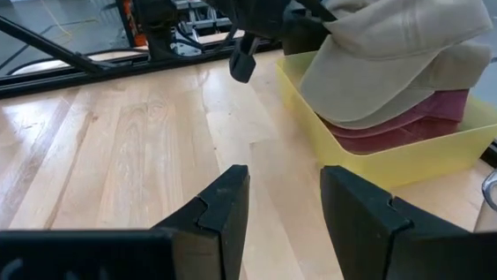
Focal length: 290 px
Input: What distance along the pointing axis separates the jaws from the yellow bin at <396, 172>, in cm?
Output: 15.7 cm
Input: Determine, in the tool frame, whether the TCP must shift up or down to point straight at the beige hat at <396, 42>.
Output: up
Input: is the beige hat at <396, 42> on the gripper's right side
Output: yes
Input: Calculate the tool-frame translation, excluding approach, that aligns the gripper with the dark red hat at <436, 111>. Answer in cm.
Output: right by 19.5 cm; down by 4.7 cm
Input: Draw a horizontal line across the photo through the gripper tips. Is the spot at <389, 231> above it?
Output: no
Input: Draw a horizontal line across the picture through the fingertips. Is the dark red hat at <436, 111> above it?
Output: yes
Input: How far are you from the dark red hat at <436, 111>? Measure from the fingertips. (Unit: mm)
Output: 294 mm
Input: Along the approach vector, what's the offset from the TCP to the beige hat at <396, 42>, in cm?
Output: 20.4 cm
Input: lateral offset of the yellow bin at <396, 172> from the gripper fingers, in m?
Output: right by 0.130 m
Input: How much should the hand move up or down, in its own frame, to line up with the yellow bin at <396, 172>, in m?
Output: down by 0.092 m
